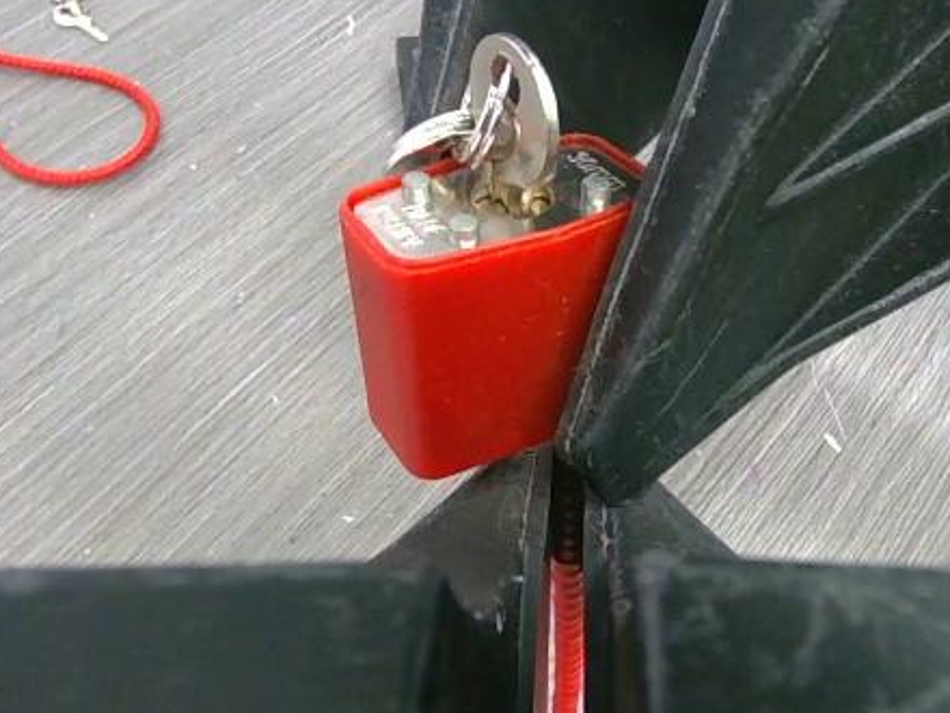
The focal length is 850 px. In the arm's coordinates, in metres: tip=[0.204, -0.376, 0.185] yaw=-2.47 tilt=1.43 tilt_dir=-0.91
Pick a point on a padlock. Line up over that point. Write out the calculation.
Padlock: pixel (480, 251)
Spot straight below the gripper: (562, 426)
Error right in the picture ≈ -0.013 m
Error up in the picture ≈ -0.013 m (measured parallel to the ground, though from here the point appears above the landing spot)
Picture right, in the arm's axes = (cos(yaw), sin(yaw)) = (cos(-2.47), sin(-2.47)) = (-0.783, -0.622)
Picture up, in the arm's axes = (-sin(yaw), cos(yaw)) = (0.622, -0.783)
Move = error right × picture right + error up × picture up = -0.013 × (-0.783, -0.622) + (-0.013) × (0.622, -0.783) = (0.002, 0.018) m
Target = tip + move = (0.204, -0.376) + (0.002, 0.018) = (0.206, -0.358) m
Length of the move = √(0.002² + 0.018²) = 0.018 m
Lined up already (within 0.02 m)? 0.018 < 0.02, so yes
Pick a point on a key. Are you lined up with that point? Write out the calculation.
Key: pixel (68, 14)
Spot straight below the gripper: (562, 426)
Error right in the picture ≈ -0.228 m
Error up in the picture ≈ 0.274 m
Picture right, in the arm's axes = (cos(yaw), sin(yaw)) = (cos(-2.47), sin(-2.47)) = (-0.783, -0.622)
Picture up, in the arm's axes = (-sin(yaw), cos(yaw)) = (0.622, -0.783)
Move = error right × picture right + error up × picture up = -0.228 × (-0.783, -0.622) + 0.274 × (0.622, -0.783) = (0.349, -0.073) m
Target = tip + move = (0.204, -0.376) + (0.349, -0.073) = (0.553, -0.449) m
Length of the move = √(0.349² + (-0.073)²) = 0.357 m
Lined up (within 0.02 m)? 0.357 ≥ 0.02, so no
